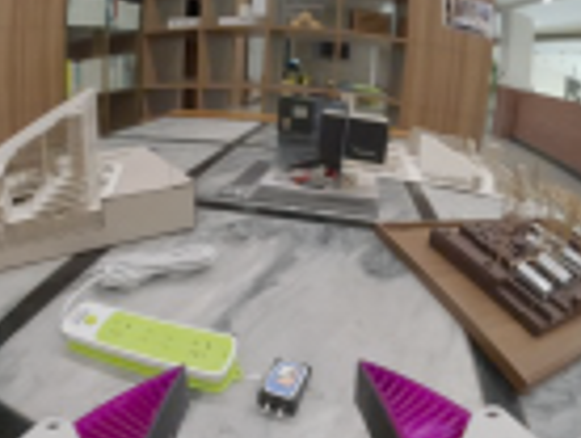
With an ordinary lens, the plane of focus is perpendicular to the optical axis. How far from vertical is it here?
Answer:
23 deg
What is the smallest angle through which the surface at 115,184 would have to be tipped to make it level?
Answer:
4 deg
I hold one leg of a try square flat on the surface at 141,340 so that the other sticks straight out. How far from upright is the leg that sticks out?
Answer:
1 deg
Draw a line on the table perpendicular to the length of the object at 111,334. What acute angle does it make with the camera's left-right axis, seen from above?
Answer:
85 deg
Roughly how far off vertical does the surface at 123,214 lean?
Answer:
1 deg
